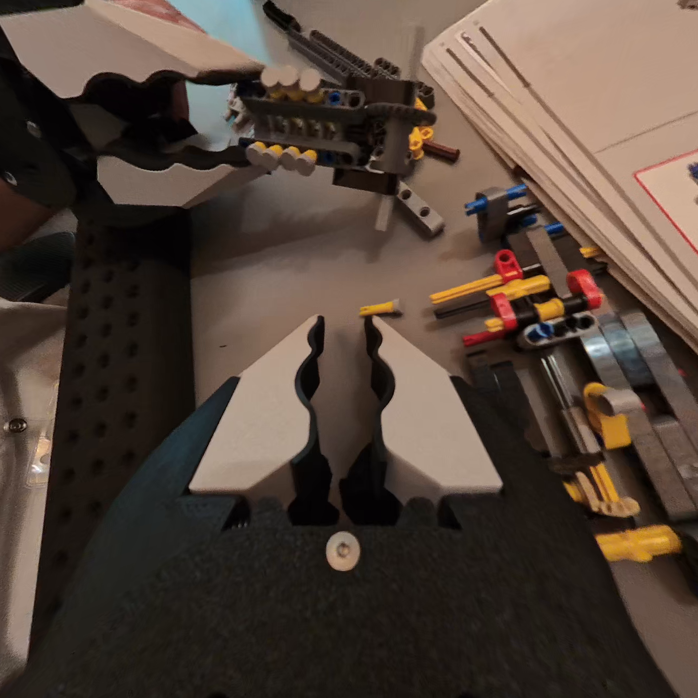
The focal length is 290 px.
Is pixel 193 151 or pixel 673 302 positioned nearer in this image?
pixel 673 302

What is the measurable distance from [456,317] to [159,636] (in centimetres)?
13.9

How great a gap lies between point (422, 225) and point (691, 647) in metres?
0.183

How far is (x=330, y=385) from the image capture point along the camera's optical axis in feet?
0.508

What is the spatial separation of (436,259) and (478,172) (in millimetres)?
54

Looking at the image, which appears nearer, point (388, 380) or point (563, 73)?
point (388, 380)

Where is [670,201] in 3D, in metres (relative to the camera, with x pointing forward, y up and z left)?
(0.116, 0.058, -0.128)

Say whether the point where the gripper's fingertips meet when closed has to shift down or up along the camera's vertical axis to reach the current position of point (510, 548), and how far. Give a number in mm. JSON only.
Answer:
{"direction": "down", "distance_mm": 51}

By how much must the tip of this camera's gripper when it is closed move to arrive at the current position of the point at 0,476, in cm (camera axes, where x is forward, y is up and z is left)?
(2.5, -9.2, 21.0)

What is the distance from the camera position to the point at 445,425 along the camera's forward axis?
0.078 meters

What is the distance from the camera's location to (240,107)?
0.228 metres

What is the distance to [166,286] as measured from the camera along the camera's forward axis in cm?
19.4

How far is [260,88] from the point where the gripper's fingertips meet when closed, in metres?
0.104

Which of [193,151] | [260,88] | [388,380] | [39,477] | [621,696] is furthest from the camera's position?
[39,477]

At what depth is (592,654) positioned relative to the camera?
0.128ft

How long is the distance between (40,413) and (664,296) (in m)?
0.351

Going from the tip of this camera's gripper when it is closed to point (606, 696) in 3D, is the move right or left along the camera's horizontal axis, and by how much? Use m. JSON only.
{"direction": "right", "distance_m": 0.033}

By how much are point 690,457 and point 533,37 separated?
0.219 metres

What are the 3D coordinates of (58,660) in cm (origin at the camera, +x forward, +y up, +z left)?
(4.2, -4.4, 4.1)

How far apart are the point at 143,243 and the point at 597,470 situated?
0.278 meters

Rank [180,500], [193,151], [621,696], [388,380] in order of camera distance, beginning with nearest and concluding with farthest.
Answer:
1. [621,696]
2. [180,500]
3. [388,380]
4. [193,151]

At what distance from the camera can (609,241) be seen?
0.118 m

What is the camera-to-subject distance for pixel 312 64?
0.224 meters

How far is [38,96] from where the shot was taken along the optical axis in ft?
0.437

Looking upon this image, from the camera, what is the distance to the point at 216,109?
0.251 m

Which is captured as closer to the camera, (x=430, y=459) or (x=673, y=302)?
(x=430, y=459)

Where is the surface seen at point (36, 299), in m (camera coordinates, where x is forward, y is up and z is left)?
(0.334, 0.056, 0.356)
